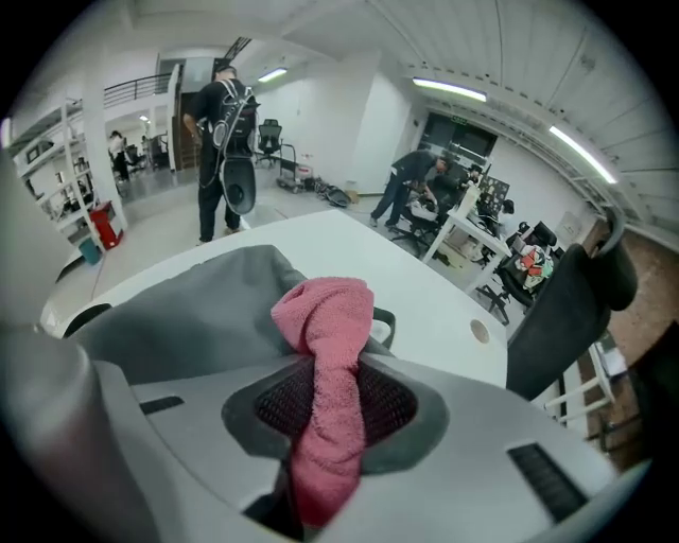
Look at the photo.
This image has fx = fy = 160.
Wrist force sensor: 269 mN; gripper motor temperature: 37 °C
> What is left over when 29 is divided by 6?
5
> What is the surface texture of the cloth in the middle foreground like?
It has a fuzzy, looped texture like a towel.
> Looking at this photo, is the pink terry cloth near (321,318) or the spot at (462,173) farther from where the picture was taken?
The spot at (462,173)
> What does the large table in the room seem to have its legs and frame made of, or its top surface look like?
The white tabletop looks like smooth laminated board.
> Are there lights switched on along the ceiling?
Yes, they are on.
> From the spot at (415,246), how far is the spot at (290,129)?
3.83 m
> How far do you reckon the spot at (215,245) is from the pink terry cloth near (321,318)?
0.31 m
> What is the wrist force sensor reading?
269 mN
